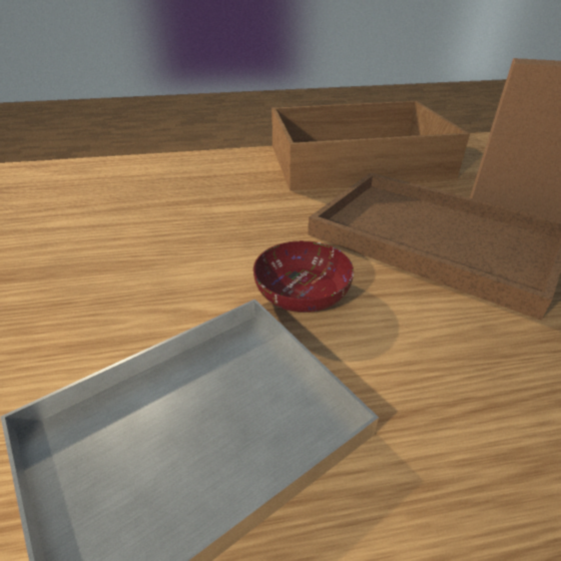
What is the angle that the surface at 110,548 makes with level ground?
0 deg.
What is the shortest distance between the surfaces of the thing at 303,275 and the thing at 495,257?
1.8 inches.
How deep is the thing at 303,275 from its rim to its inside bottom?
1.0 inches.
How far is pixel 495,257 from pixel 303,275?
7.9 inches.
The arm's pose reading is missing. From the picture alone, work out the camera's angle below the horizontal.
38 deg.
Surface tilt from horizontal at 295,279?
0 deg.
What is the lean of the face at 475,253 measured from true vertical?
90 deg.
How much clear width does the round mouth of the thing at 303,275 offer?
3.5 inches.
